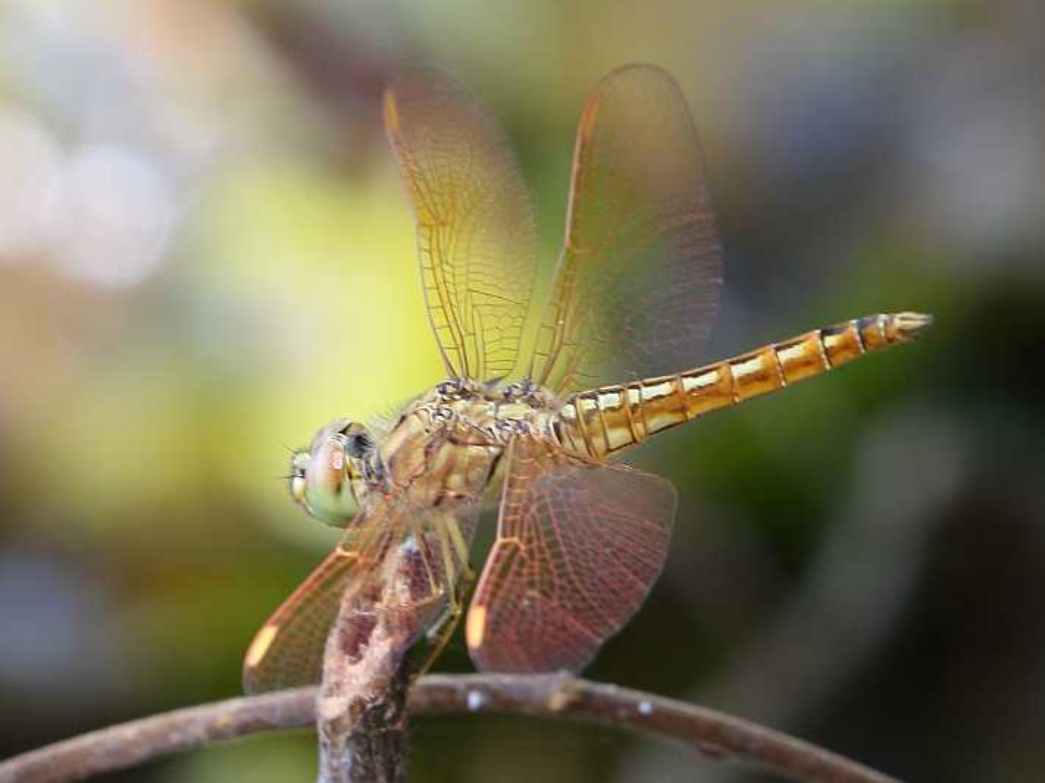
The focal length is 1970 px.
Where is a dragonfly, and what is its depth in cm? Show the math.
Location: (532, 394)
Edge pixels: (309, 682), (673, 83)
Span in the image = √((673 - 309)² + (682 - 83)²) = 701 px
Actual span ≈ 3.4 cm
Distance from the camera = focal length · actual span / span in the image = 1970 · 3.4 / 701 = 9.6 cm
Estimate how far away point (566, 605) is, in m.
0.09
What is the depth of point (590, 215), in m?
0.10
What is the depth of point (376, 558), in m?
0.08
